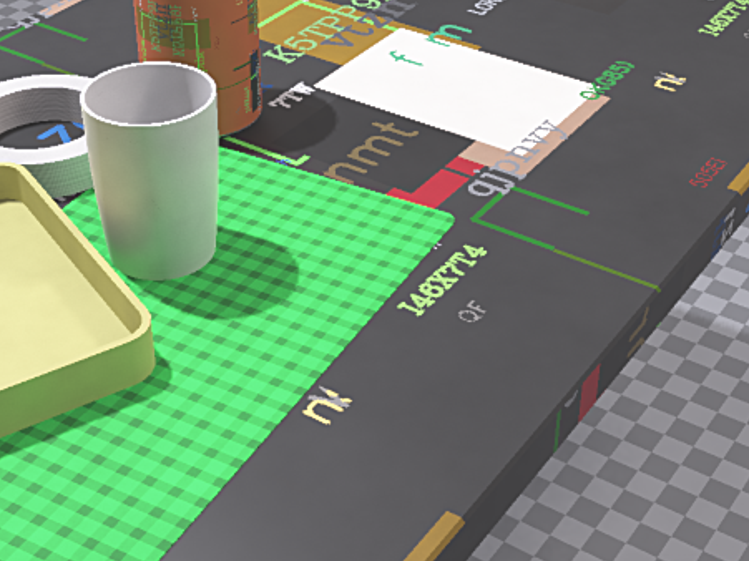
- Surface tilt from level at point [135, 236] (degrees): 85
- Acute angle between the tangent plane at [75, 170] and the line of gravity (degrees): 0
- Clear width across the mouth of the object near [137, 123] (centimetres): 6.5
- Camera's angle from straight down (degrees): 54
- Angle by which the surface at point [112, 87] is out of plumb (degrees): 0
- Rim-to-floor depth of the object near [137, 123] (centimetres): 9.1
